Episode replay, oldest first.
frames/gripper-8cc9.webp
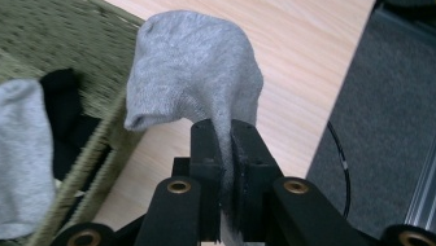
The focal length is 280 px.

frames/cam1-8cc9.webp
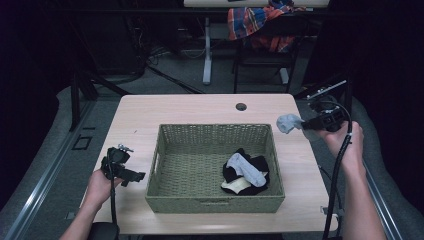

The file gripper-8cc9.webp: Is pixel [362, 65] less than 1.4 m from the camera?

yes

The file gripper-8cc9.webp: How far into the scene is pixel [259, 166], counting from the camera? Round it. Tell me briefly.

It's roughly 0.08 m from the lens.

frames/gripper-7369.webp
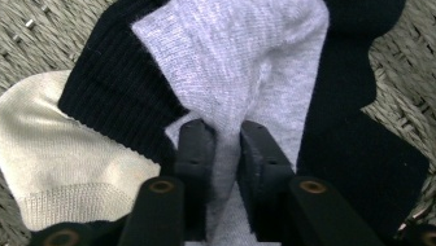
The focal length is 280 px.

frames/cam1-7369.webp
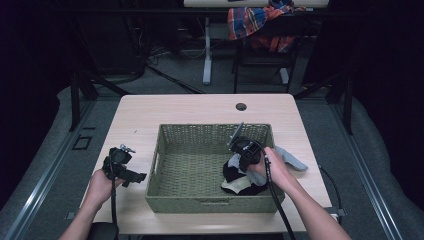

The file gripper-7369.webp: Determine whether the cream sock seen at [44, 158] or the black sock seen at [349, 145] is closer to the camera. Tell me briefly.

Should be the cream sock.

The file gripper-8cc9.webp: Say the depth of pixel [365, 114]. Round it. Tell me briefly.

The depth is 1.08 m.

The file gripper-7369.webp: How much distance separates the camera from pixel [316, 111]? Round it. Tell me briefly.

Depth: 0.12 m.

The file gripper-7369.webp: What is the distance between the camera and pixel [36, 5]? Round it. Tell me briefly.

Roughly 0.12 m from the viewpoint.

